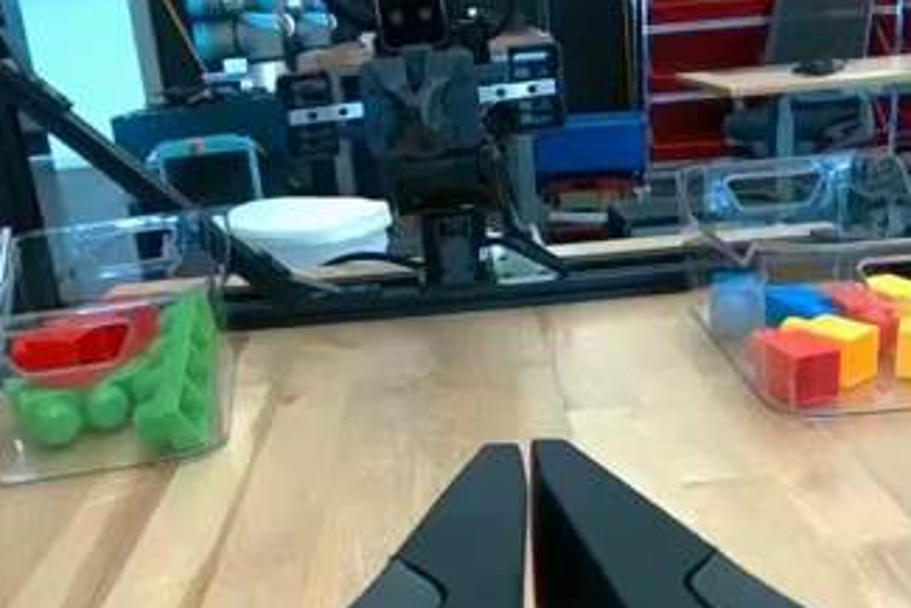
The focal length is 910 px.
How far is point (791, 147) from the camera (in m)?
3.459
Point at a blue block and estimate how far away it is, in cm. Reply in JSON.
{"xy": [794, 301], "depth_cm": 54.8}
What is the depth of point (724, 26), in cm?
431.6
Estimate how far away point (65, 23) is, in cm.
489.3
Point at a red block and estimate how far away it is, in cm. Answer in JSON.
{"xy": [794, 357], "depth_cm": 52.8}
